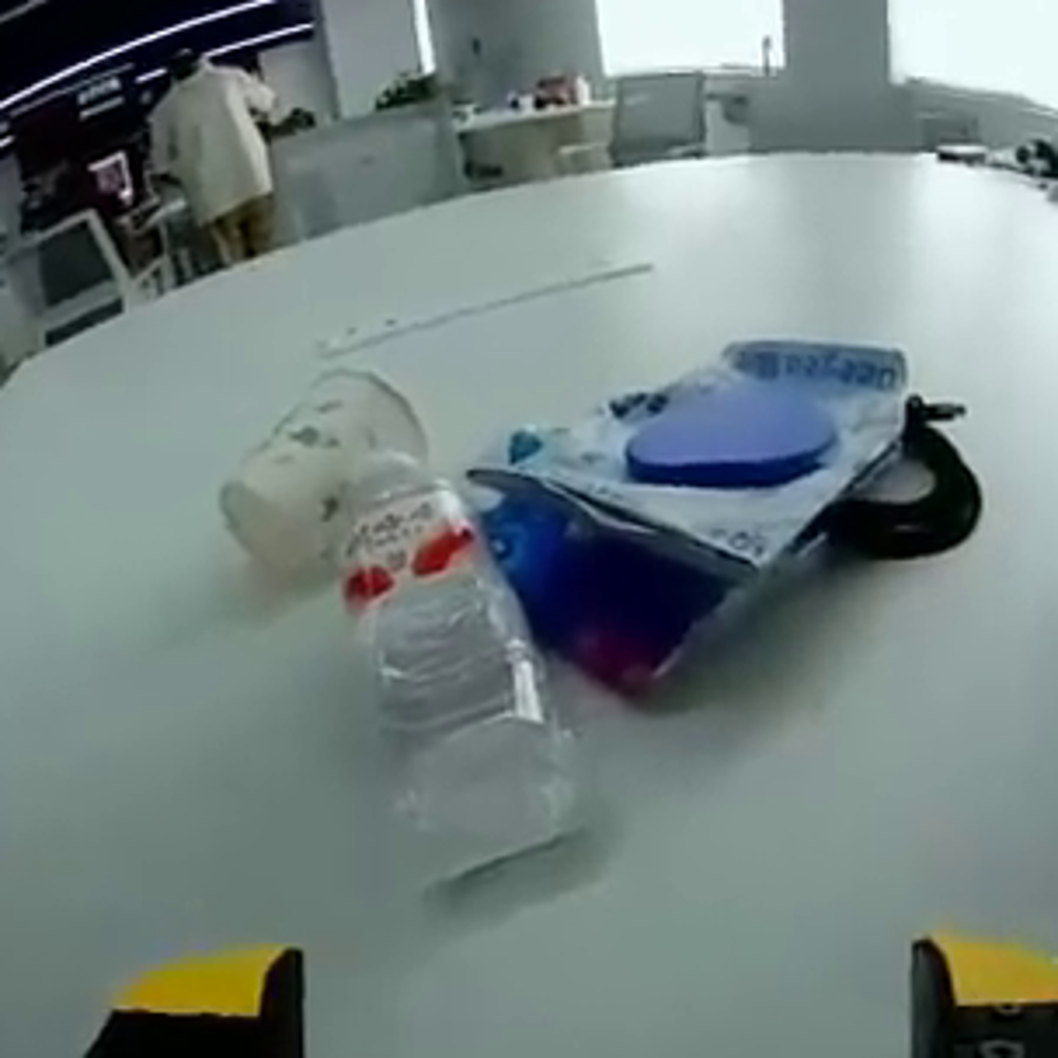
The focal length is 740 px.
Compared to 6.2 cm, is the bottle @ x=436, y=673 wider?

no

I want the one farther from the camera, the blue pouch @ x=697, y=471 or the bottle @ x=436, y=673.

the blue pouch

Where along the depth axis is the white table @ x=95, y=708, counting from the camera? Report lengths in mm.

263 mm

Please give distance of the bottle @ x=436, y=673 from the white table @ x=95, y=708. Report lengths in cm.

18.9 cm

